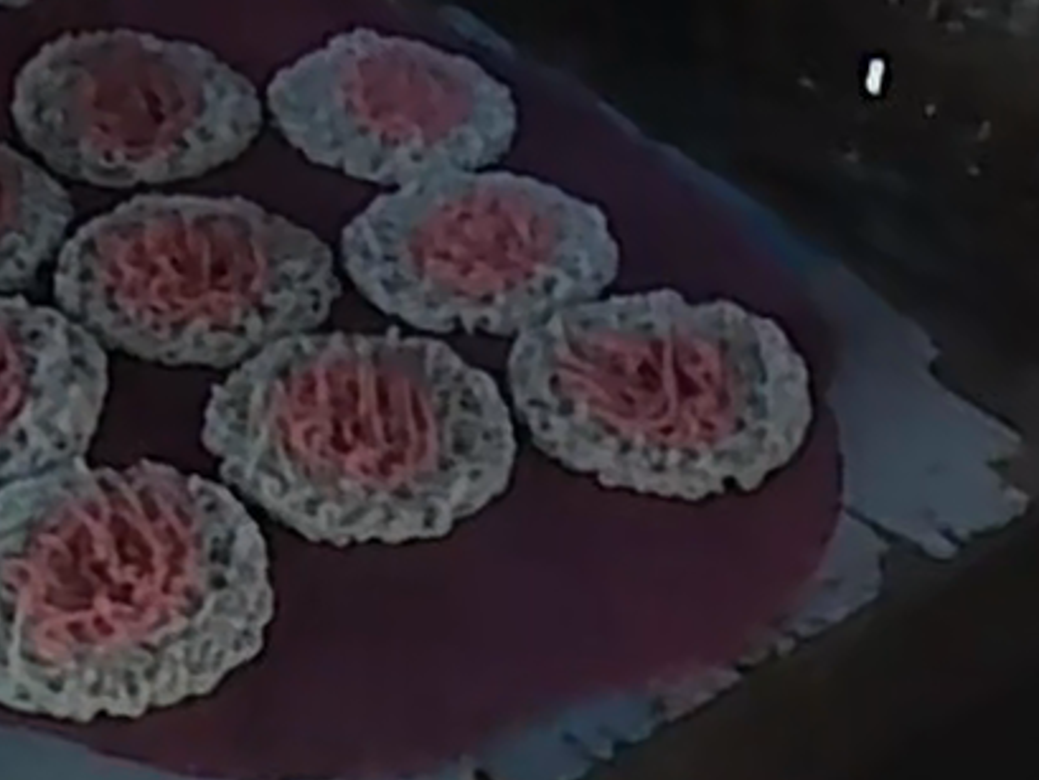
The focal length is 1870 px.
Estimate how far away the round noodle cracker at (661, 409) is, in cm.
51.5
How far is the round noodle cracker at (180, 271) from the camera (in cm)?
55.2
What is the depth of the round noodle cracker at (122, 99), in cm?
61.6
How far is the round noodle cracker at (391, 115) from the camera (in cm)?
62.6
